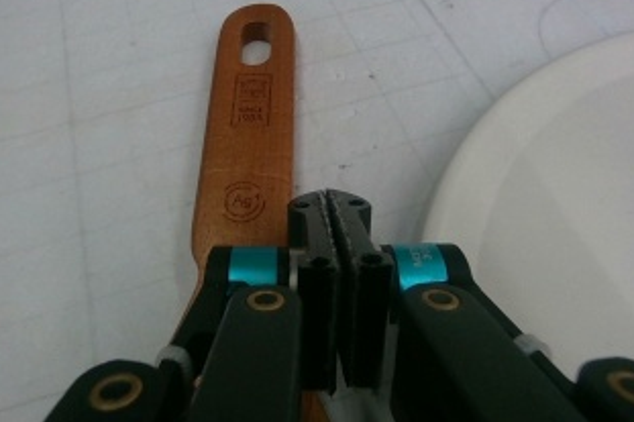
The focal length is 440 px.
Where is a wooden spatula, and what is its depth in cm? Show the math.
Location: (247, 157)
Endpoints: (204, 141), (291, 151)
Size in the image = √((291 - 204)² + (151 - 141)²) = 88 px
Actual size ≈ 2.4 cm
Distance from the camera = focal length × actual size / size in the image = 440 × 2.4 / 88 = 12.0 cm
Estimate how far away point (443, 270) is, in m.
0.074
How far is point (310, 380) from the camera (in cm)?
7.6
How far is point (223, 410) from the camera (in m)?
0.046
